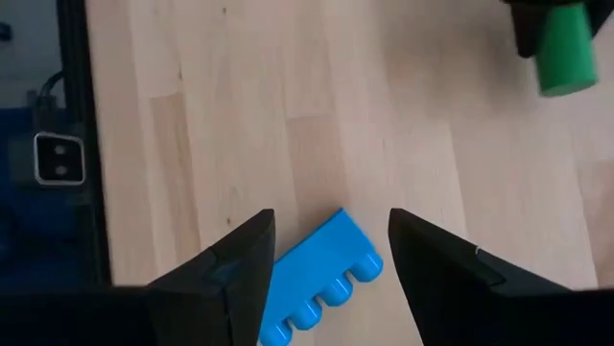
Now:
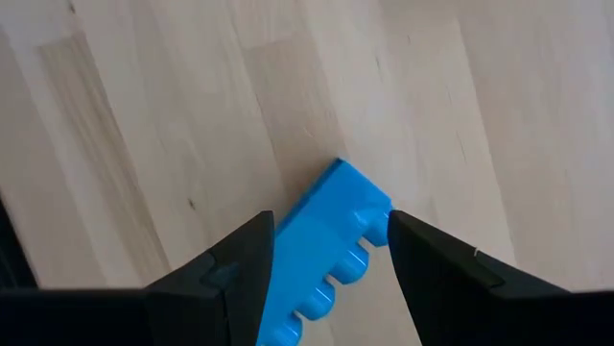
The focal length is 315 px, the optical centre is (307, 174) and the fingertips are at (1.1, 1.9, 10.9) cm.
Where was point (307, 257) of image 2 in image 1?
[304, 277]
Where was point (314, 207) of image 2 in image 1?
[315, 240]
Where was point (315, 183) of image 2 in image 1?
[320, 224]
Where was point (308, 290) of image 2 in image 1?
[300, 303]
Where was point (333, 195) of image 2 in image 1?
[331, 235]
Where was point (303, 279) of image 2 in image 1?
[297, 294]
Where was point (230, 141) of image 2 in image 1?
[265, 183]
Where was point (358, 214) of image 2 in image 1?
[347, 253]
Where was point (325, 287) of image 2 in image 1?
[314, 305]
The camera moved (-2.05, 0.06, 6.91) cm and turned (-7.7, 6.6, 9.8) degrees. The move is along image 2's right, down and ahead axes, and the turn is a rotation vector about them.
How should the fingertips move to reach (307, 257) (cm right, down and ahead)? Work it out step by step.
Same point in image 1: (304, 277)
Lens distortion: small
With the camera's turn undone = (304, 277) rotated by (7.7, -6.6, -9.8) degrees = (282, 234)
Disparity in x = 282 - 307 = -25 px
Pixels from centre = 282 - 307 = -25 px
Depth = (focal length × move right - pixels from centre × move ahead) / disparity = (315 × (-2.05) - (-25) × 6.91) / (-25) = (-645.75 - (-172.75)) / (-25) = -473 / (-25) = 18.9 cm
Right of the camera = (x - centre x) × depth / focal length = (307 - 307) × 18.9 / 315 = 0.0 cm
Down from the camera = (y - centre y) × depth / focal length = (257 - 174) × 18.9 / 315 = 5.0 cm
Offset = (right, down, depth) - fingertips = (0.0, 5.0, 18.9) - (1.1, 1.9, 10.9) = (-1.1, 3.1, 8.0) cm
Between the fingers? no
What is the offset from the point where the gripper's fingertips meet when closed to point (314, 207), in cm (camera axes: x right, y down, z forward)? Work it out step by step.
Same point in image 1: (315, 240)
Lens distortion: small
With the camera's turn undone = (315, 240) rotated by (7.7, -6.6, -9.8) degrees = (286, 198)
Disparity in x = 286 - 314 = -28 px
Pixels from centre = 286 - 307 = -21 px
Depth = (focal length × move right - pixels from centre × move ahead) / disparity = (315 × (-2.05) - (-21) × 6.91) / (-28) = (-645.75 - (-145.11)) / (-28) = -500.64 / (-28) = 17.9 cm
Right of the camera = (x - centre x) × depth / focal length = (314 - 307) × 17.9 / 315 = 0.4 cm
Down from the camera = (y - centre y) × depth / focal length = (207 - 174) × 17.9 / 315 = 1.9 cm
Offset = (right, down, depth) - fingertips = (0.4, 1.9, 17.9) - (1.1, 1.9, 10.9) = (-0.7, 0.0, 7.0) cm
Between the fingers? no
